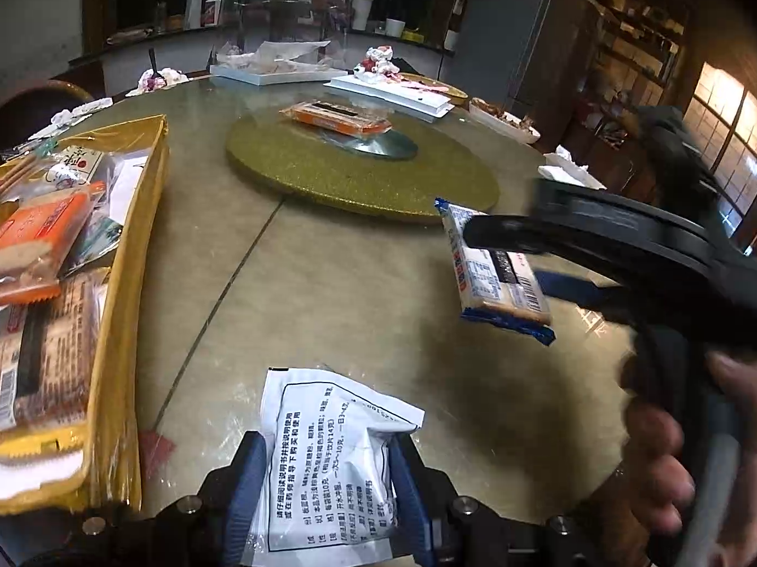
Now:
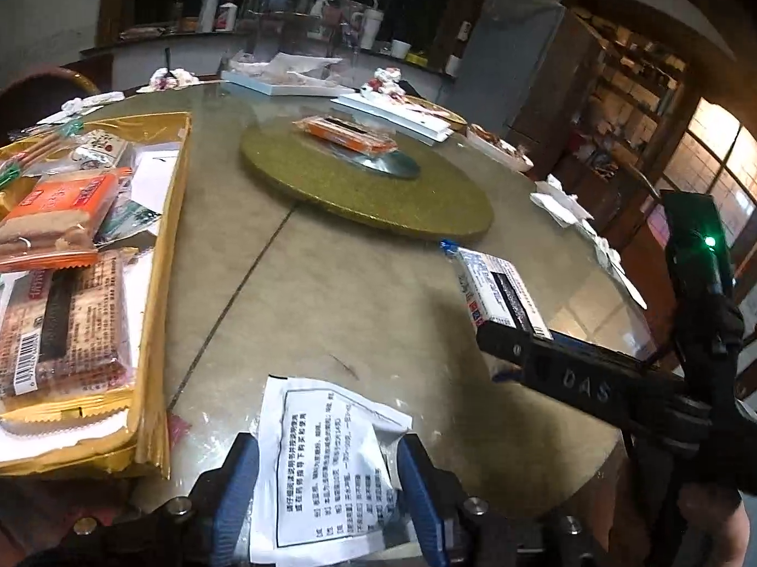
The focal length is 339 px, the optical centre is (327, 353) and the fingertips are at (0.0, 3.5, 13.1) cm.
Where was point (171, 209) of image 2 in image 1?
[134, 225]
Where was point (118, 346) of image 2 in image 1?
[85, 377]
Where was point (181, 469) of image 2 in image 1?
[166, 489]
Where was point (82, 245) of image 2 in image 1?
[45, 277]
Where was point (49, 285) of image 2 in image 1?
[25, 316]
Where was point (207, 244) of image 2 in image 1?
[191, 250]
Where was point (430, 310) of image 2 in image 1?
[429, 301]
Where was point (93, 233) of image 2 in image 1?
[60, 260]
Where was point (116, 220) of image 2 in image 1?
[89, 239]
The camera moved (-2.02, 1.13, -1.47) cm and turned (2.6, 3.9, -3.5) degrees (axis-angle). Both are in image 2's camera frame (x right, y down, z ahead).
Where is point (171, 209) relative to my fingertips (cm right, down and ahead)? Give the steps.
Same point in image 1: (134, 225)
Lens distortion: too large to triangulate
Estimated depth ≈ 14.9 cm
Right of the camera ≈ -8.0 cm
Down from the camera ≈ -7.4 cm
Offset = (right, down, depth) - fingertips = (-8.0, -7.4, 14.9) - (0.0, 3.5, 13.1) = (-8.0, -10.9, 1.8) cm
If I closed now, would that point be between the fingertips? no
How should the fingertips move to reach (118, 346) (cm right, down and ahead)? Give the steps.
Same point in image 1: (85, 377)
Lens distortion: too large to triangulate
Estimated depth ≈ 11.8 cm
Right of the camera ≈ -8.5 cm
Down from the camera ≈ -0.3 cm
Offset = (right, down, depth) - fingertips = (-8.5, -0.3, 11.8) - (0.0, 3.5, 13.1) = (-8.5, -3.8, -1.3) cm
If I closed now, would that point be between the fingertips? no
